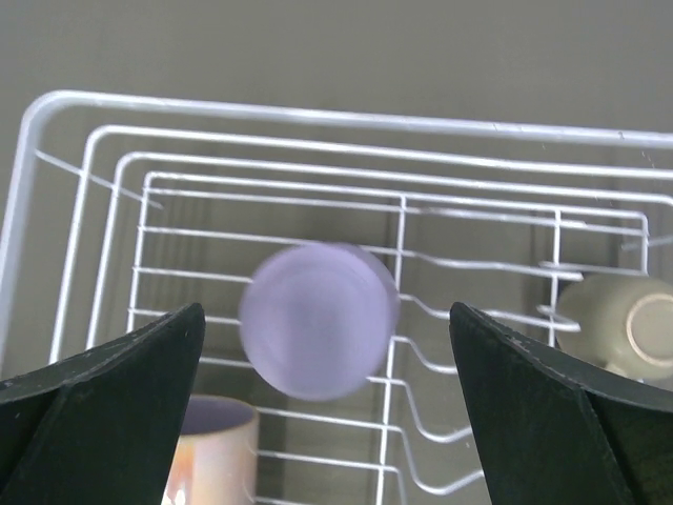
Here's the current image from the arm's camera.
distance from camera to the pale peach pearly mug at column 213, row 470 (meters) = 0.212
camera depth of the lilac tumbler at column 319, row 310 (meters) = 0.156
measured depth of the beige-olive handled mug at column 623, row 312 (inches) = 9.0
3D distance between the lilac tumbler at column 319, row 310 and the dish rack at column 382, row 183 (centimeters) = 18.5
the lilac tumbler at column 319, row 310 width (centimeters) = 6.0
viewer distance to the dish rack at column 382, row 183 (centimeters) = 31.9
